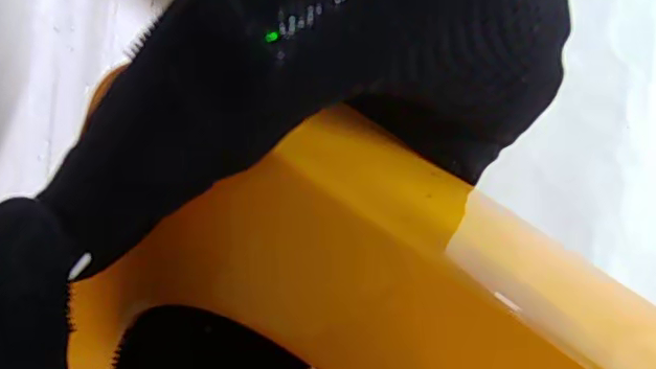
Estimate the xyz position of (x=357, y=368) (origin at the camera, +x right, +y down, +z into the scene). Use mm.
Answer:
(5, 35, 107)

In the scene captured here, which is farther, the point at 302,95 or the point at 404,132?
the point at 404,132

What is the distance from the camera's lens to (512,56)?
4.90 inches

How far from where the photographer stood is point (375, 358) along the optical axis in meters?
0.106

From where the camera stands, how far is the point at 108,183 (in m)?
0.106

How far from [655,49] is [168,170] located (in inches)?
27.25

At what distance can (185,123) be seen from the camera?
104mm

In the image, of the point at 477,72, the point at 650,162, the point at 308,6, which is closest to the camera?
the point at 308,6

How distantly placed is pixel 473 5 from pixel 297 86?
3.6 centimetres

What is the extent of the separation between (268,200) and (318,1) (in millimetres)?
37

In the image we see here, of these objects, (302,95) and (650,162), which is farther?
(650,162)

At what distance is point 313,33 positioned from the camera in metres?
0.102

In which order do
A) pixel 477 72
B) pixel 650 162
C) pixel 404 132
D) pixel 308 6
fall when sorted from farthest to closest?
pixel 650 162
pixel 404 132
pixel 477 72
pixel 308 6

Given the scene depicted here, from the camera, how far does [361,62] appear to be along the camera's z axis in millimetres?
109

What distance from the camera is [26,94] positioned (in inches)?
9.87

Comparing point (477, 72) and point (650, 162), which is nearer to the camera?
point (477, 72)

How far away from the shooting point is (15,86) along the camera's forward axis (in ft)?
0.799

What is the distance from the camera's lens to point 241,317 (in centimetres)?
11.4

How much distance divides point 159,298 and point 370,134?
2.49 inches

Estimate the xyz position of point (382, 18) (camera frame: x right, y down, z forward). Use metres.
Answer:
(0.009, -0.030, 0.106)

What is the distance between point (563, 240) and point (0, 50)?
0.526 m

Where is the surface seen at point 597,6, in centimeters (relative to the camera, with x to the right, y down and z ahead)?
(30.5, -20.1, 69.6)

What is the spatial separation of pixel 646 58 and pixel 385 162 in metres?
0.641
